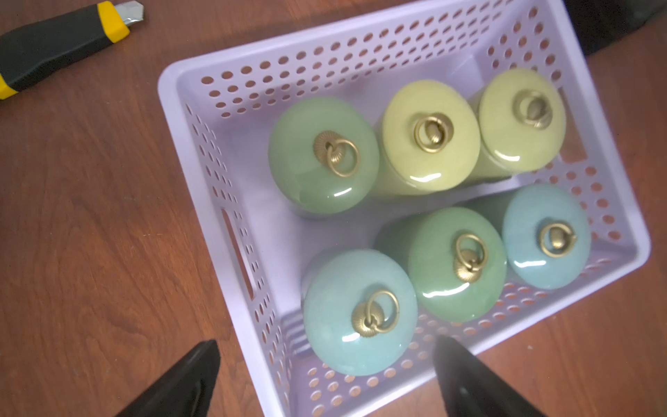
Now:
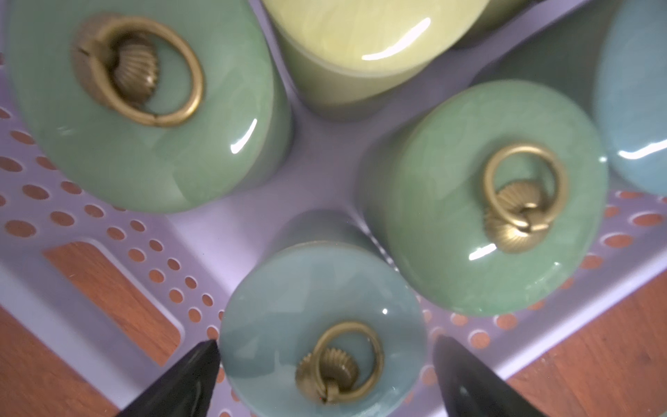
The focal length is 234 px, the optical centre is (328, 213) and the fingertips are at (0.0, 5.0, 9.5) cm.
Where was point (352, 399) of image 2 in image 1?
[382, 332]
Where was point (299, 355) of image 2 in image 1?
[357, 302]
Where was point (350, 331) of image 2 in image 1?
[385, 295]
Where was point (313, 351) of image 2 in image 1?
[366, 301]
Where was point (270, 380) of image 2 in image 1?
[338, 312]
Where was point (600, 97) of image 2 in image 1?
[505, 230]
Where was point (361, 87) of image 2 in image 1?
[405, 189]
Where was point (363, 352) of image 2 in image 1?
[389, 308]
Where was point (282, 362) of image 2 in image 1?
[345, 307]
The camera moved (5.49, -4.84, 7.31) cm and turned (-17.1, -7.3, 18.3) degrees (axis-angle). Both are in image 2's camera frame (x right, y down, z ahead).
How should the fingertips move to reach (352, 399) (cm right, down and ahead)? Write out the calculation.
Same point in image 1: (382, 332)
Lens distortion: small
With the camera's turn undone = (382, 332) rotated by (17.1, 7.3, -18.3) degrees = (431, 232)
Parallax in y = 232 - 399 = -167 px
Pixels from centre = 232 - 213 = 19 px
Depth = (focal length * move down - pixels from centre * move ahead) / parallax = (234 * (-4.84) - 19 * 7.31) / (-167) = (-1132.56 - 138.89) / (-167) = -1271.45 / (-167) = 7.6 cm
Right of the camera ~ 0.8 cm
Down from the camera ~ 5.6 cm
From the fingertips = (right, down, depth) - fingertips = (0.8, 5.6, 7.6) - (0.0, 5.0, 9.5) = (0.8, 0.6, -1.9) cm
Between the fingers? yes
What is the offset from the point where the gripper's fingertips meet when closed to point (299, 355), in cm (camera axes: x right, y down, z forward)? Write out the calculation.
Same point in image 1: (357, 302)
Lens distortion: small
With the camera's turn undone = (357, 302) rotated by (17.1, 7.3, -18.3) degrees = (400, 213)
Parallax in y = 213 - 355 = -142 px
Pixels from centre = 213 - 213 = 0 px
Depth = (focal length * move down - pixels from centre * move ahead) / parallax = (234 * (-4.84) - 0 * 7.31) / (-142) = (-1132.56 - 0) / (-142) = -1132.56 / (-142) = 8.0 cm
Right of the camera ~ -1.0 cm
Down from the camera ~ 4.5 cm
From the fingertips = (right, down, depth) - fingertips = (-1.0, 4.5, 8.0) - (0.0, 5.0, 9.5) = (-1.0, -0.5, -1.5) cm
Between the fingers? maybe
